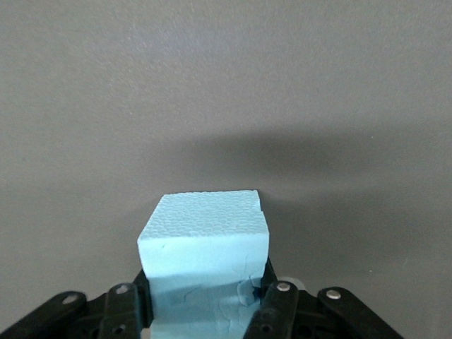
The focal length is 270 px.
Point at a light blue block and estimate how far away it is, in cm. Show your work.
Location: (203, 241)
Endpoints: (142, 264), (264, 264)
Size in pixels = 264 − 142 = 122 px
Actual size ≈ 5.4 cm
Depth = focal length × actual size ÷ size in pixels = 270 × 5.4 ÷ 122 = 12.0 cm
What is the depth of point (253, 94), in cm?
15.9
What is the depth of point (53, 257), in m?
0.187
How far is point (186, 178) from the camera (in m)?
0.172
